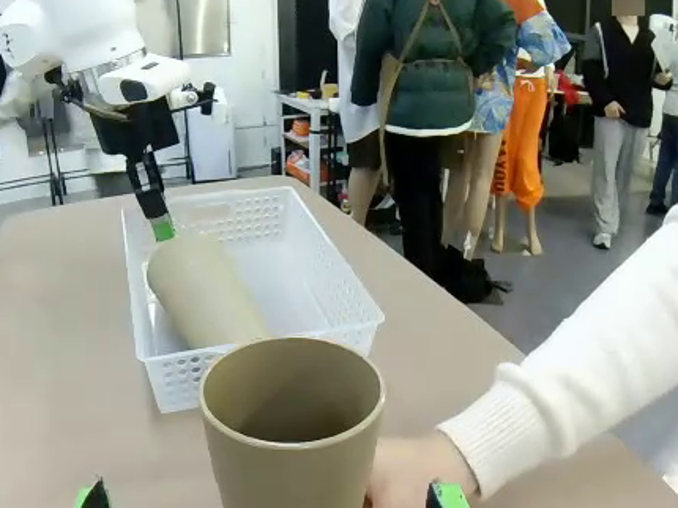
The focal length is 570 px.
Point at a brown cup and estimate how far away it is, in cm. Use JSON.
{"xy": [290, 404], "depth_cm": 30.7}
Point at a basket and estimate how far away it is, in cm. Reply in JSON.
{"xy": [309, 294], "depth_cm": 67.8}
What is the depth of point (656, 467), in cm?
143.6
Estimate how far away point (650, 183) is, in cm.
407.2
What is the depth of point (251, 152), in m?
4.187
